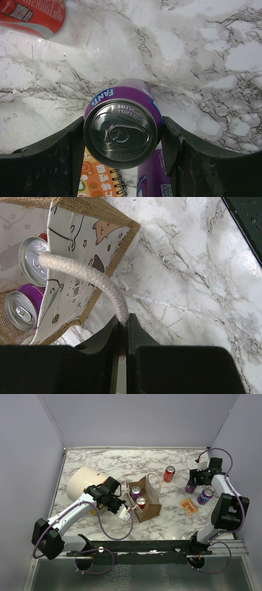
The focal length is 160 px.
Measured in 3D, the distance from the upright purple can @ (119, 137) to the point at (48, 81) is 6.5 inches.
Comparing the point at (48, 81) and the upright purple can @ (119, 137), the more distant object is the point at (48, 81).
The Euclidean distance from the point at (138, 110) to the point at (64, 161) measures 2.2 inches.
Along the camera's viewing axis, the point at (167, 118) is 5.3 inches out.
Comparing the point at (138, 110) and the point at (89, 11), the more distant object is the point at (89, 11).
